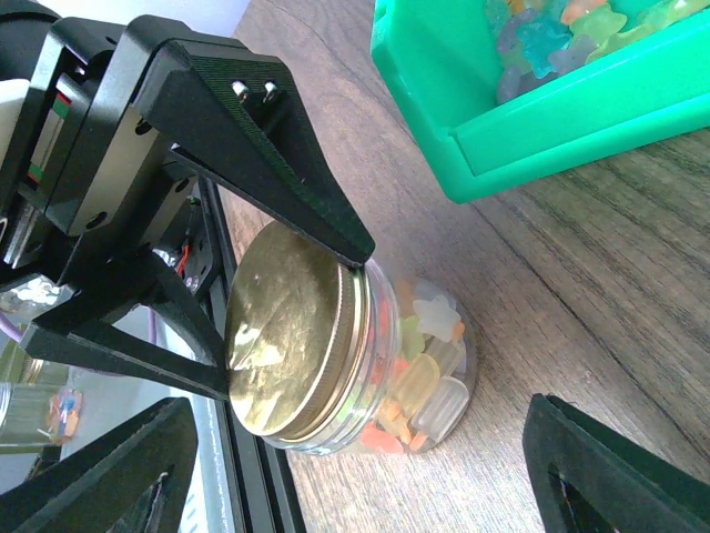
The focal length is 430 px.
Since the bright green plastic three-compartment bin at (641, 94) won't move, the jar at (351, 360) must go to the right in the image to meet it.
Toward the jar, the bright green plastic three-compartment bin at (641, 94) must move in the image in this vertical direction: down.
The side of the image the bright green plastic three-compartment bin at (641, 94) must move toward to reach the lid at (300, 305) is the left.
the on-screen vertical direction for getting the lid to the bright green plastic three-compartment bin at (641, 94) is up
